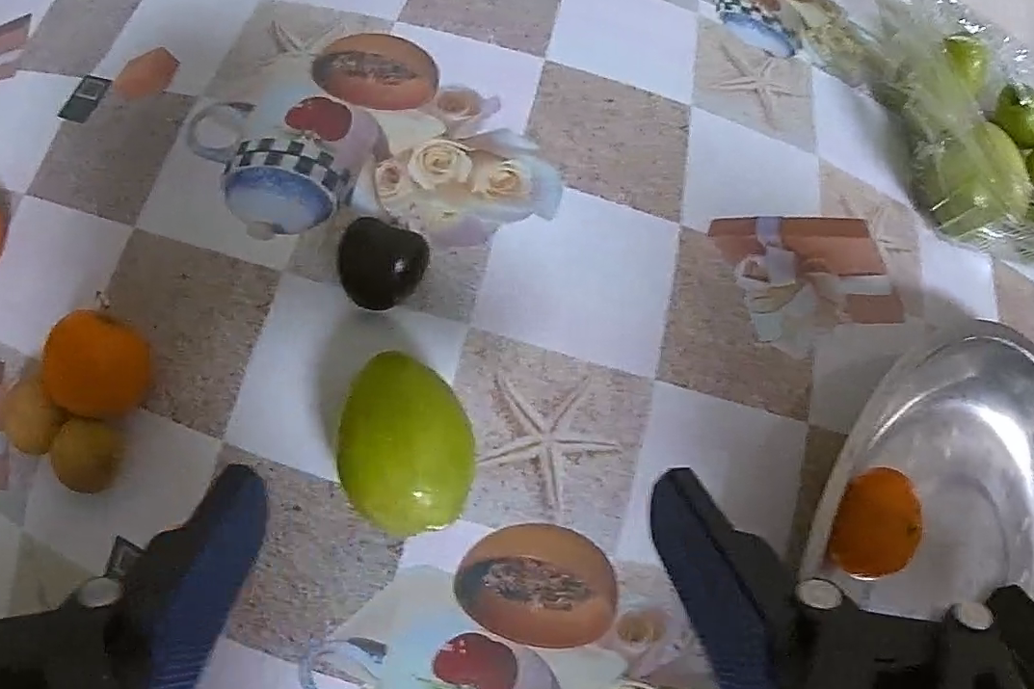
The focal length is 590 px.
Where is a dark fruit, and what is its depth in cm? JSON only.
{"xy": [382, 262], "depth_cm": 17.9}
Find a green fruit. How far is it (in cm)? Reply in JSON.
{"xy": [406, 443], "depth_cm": 15.1}
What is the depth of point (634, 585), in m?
0.171
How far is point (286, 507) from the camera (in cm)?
17.4
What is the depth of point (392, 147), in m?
0.214
